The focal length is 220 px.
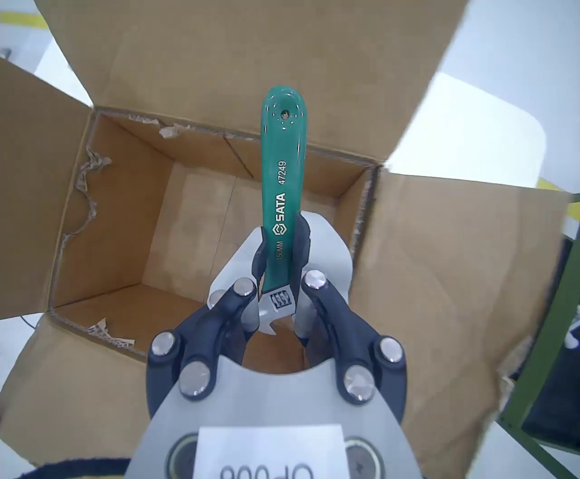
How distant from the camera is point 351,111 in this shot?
0.168 meters

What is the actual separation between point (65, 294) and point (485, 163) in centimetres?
61.0

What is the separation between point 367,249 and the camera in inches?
7.22

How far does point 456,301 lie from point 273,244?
5.94 inches

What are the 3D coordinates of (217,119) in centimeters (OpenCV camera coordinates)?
(-6.7, -11.2, 21.7)

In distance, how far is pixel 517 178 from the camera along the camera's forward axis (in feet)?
1.059

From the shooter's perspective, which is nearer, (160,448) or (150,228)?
(160,448)

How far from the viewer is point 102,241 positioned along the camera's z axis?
0.280 metres

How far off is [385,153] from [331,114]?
5.8cm

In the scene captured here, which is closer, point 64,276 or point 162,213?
point 64,276

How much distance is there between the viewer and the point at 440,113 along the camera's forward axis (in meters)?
0.335

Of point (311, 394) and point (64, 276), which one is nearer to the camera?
point (311, 394)

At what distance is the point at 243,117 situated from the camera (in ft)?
0.678

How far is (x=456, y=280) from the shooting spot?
161 millimetres

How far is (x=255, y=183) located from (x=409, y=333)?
11.44 inches

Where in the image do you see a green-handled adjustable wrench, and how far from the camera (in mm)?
[282, 181], 112 mm

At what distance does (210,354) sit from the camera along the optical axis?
0.063 m

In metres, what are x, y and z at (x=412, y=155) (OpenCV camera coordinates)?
(0.206, -0.120, 0.339)
